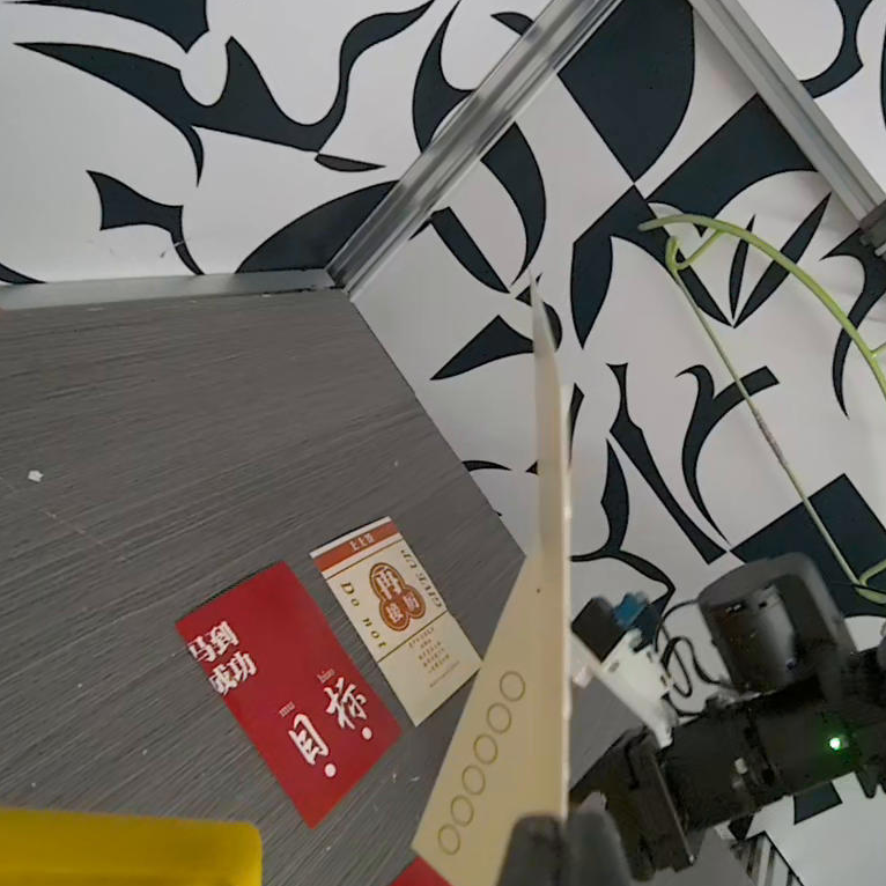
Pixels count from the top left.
Would you mind estimating how wide the red card @ x=307, y=707 is (centimeters)? Leave out the unit.
Answer:
8.7
Report the longest visible dimension of the red card @ x=307, y=707. Answer in centimeters. Leave out the unit.
Answer:
14.3
Camera-to-red card @ x=307, y=707 range (centimeters)? Leave out the unit.
Answer:
50.6
